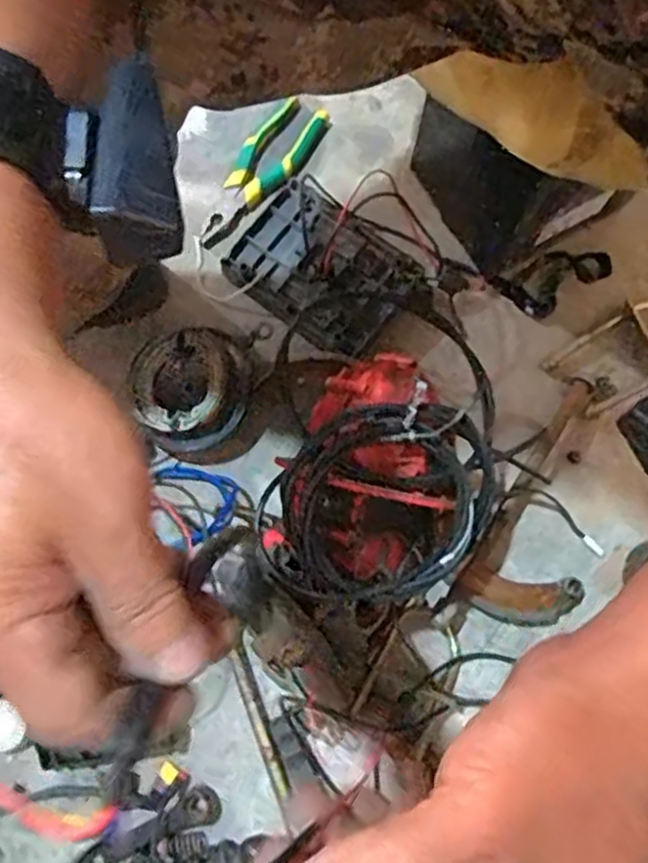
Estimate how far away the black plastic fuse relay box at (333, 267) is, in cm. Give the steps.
Endpoints: (208, 239), (361, 356)
Physical size: about 19.6 cm
Size in the image = sqrt((361 - 208)^2 + (356 - 239)^2) = 193 px
Focal length: about 730 px
Distance from the camera = focal length * physical size / size in the image = 730 * 19.6 / 193 = 74.1 cm
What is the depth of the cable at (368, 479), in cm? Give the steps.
Endpoints: (380, 355), (380, 603)
Physical size: about 20.3 cm
Size in the image = 603 - 355 = 248 px
Distance from the camera = focal length * physical size / size in the image = 730 * 20.3 / 248 = 59.8 cm
